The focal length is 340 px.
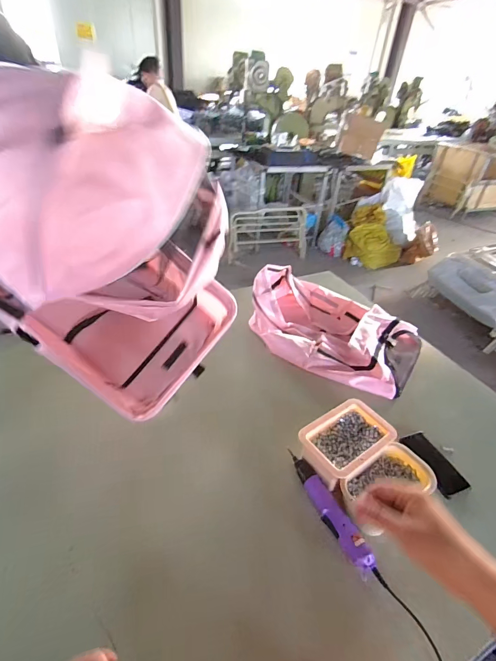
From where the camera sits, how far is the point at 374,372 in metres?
1.01

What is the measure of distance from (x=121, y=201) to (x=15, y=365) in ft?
3.24

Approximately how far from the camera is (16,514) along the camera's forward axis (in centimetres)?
76.3

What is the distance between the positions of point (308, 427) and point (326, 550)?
0.791ft

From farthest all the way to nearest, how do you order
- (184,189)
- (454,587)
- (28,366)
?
(28,366)
(184,189)
(454,587)

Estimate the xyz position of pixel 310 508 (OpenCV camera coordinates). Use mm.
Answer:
(131, 372, 709)

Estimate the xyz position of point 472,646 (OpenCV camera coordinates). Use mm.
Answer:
(367, 517, 555)

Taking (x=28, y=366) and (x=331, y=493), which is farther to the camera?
(x=28, y=366)

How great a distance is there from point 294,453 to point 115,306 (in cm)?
53.1

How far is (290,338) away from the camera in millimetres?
1118

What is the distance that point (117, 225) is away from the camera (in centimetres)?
54.3

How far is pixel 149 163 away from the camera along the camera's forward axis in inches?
21.50

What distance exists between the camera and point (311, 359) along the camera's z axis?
1.07 metres

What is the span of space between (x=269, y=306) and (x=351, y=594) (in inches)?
30.97

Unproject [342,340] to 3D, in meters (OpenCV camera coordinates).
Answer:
(0.327, 0.034, 1.175)

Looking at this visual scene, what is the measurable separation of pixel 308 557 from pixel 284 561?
1.81 inches

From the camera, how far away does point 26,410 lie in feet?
4.00

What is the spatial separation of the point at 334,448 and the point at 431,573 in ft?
1.49

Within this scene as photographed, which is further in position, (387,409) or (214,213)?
(387,409)

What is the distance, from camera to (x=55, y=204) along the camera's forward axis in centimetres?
49.6

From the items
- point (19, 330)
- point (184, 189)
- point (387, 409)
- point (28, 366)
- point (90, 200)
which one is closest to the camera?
point (90, 200)

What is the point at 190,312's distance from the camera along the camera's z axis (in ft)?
3.02
